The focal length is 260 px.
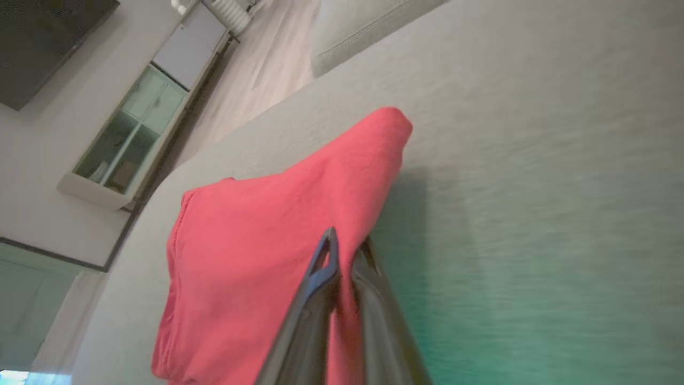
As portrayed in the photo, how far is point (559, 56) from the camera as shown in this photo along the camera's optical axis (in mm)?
139

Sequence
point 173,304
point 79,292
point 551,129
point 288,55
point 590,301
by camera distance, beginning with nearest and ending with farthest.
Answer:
1. point 590,301
2. point 551,129
3. point 173,304
4. point 288,55
5. point 79,292

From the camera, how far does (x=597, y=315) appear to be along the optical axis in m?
0.090

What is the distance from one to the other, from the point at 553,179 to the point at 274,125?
284mm

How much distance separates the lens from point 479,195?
13.1 centimetres

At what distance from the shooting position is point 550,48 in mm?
145

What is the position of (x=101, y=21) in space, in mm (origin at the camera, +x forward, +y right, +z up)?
(1873, -1828, 1461)

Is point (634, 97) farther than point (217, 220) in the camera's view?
No

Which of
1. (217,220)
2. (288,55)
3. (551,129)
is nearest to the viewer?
(551,129)

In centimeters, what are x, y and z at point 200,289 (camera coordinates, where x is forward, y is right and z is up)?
(17.0, -9.2, -4.9)

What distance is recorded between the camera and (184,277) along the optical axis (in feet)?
0.615

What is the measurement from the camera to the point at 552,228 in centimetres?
10.8

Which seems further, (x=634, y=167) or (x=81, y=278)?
(x=81, y=278)

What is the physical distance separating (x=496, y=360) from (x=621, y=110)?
0.400 ft

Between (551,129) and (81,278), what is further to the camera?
(81,278)

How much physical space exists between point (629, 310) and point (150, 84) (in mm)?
2524

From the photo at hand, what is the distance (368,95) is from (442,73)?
0.063 metres

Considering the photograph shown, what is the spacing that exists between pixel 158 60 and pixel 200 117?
472mm

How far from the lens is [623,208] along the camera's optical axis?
0.320ft

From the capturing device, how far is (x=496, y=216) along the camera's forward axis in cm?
12.3

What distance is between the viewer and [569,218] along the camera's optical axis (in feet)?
0.349

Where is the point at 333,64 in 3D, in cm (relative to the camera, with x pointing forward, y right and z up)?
(45.4, -1.5, 25.9)

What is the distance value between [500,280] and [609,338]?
38 millimetres
